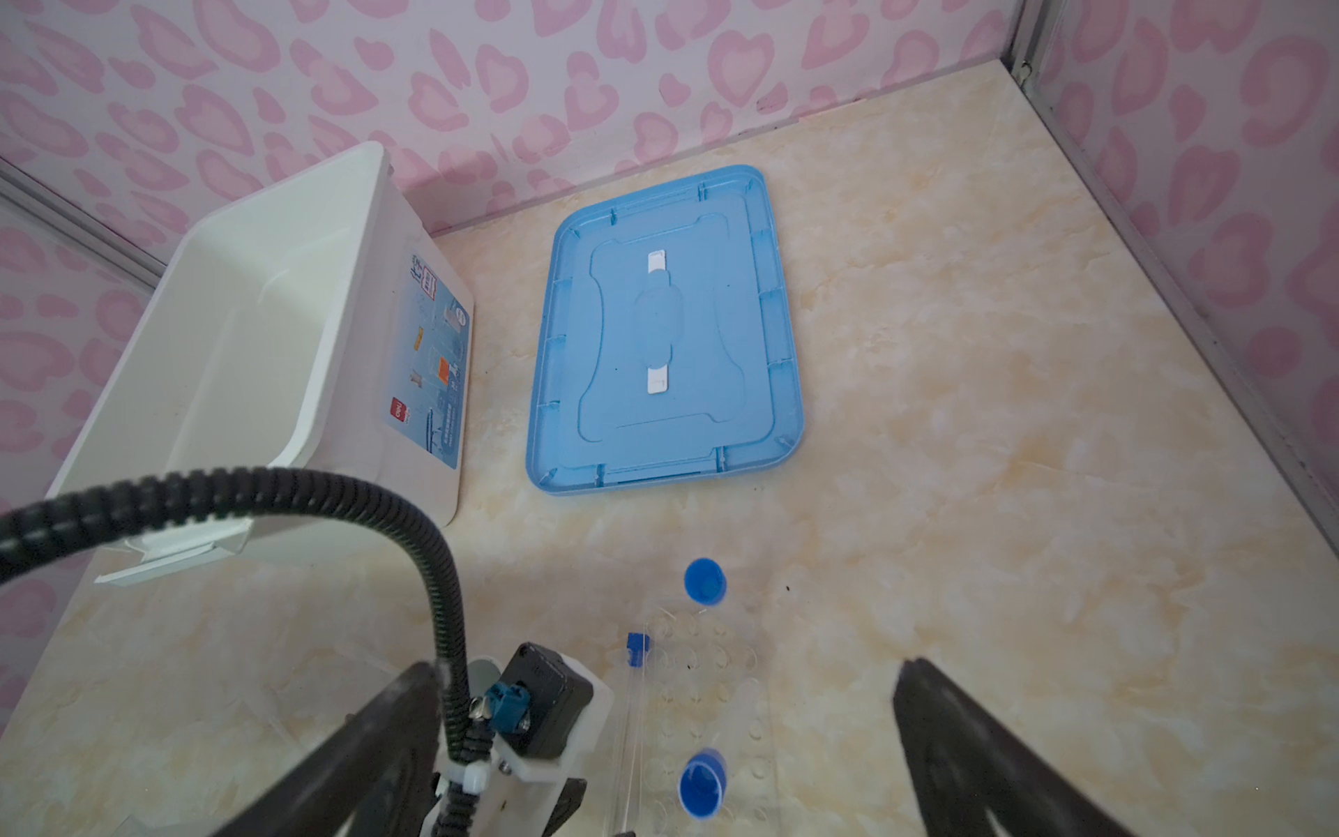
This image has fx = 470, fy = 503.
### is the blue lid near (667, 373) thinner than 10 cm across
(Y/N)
N

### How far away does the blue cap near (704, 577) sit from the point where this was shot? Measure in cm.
It's 18.8 cm away.

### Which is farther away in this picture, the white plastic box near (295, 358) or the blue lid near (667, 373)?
Probably the white plastic box.

